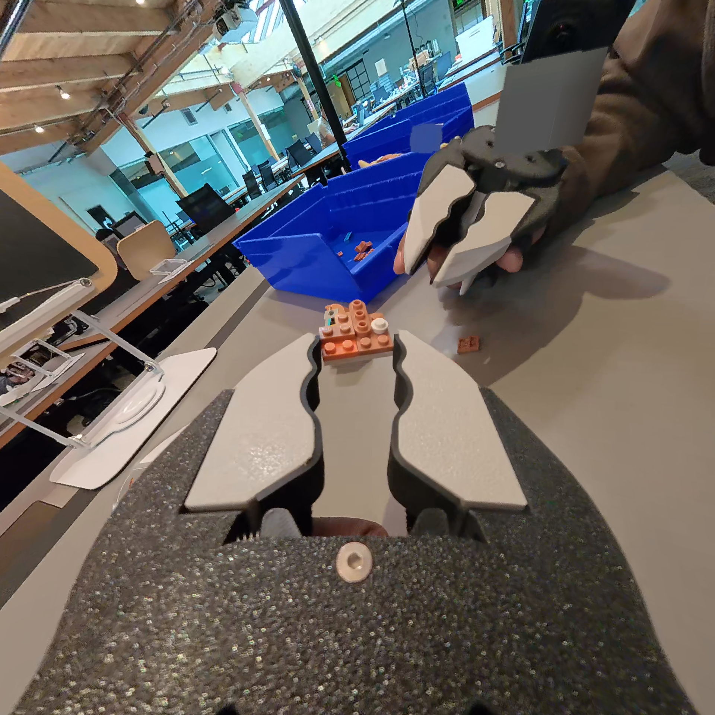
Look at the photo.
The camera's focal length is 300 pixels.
Of the blue bin at column 309, row 267 and point column 35, row 416, the lower depth value goes to the blue bin at column 309, row 267.
Between point column 291, row 220 and point column 572, row 317, the more distant from the lens is point column 291, row 220.
Seen from the camera, point column 478, row 247 lies at a depth of 180 mm.
